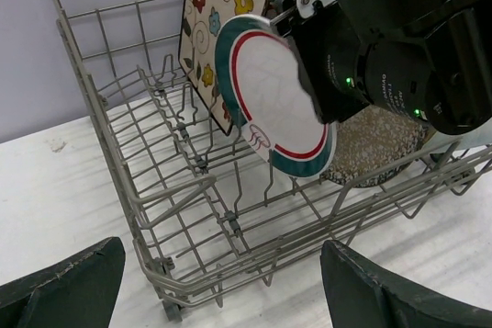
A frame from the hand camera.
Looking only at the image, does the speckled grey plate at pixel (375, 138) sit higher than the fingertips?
Yes.
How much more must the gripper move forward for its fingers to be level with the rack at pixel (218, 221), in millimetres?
203 millimetres ahead.
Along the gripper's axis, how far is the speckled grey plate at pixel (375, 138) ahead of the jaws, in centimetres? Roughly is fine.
About 25 centimetres along the axis.
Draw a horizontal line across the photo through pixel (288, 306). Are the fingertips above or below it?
The fingertips appear above pixel (288, 306) in the photo.
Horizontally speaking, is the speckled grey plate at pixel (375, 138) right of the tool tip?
Yes
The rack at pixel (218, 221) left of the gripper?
Yes
